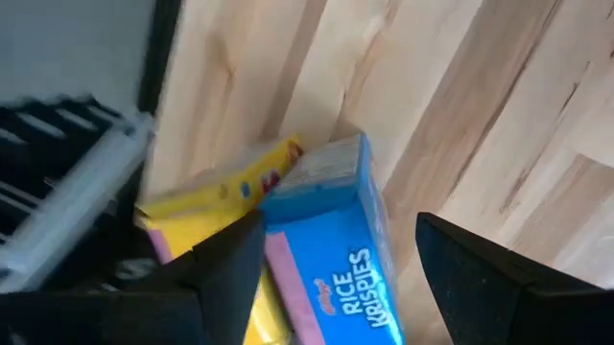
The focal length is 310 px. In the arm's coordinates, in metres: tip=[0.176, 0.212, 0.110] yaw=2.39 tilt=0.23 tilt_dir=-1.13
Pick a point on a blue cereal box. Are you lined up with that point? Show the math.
Blue cereal box: at (331, 259)
Going straight down, the gripper lands at: (346, 214)
Error right in the image ~ -0.006 m
Error up in the image ~ -0.019 m
Image right, in the arm's axes = (cos(yaw), sin(yaw)) = (cos(2.39), sin(2.39)) = (-0.731, 0.683)
Image up, in the arm's axes = (-sin(yaw), cos(yaw)) = (-0.683, -0.731)
Move = error right * image right + error up * image up = -0.006 * (-0.731, 0.683) + (-0.019) * (-0.683, -0.731) = (0.017, 0.010) m
Goal = tip + move = (0.176, 0.212) + (0.017, 0.010) = (0.193, 0.222) m
Length of the move = sqrt(0.017**2 + 0.010**2) = 0.01972 m
Lined up (within 0.02 m)? 0.01972 < 0.02, so yes
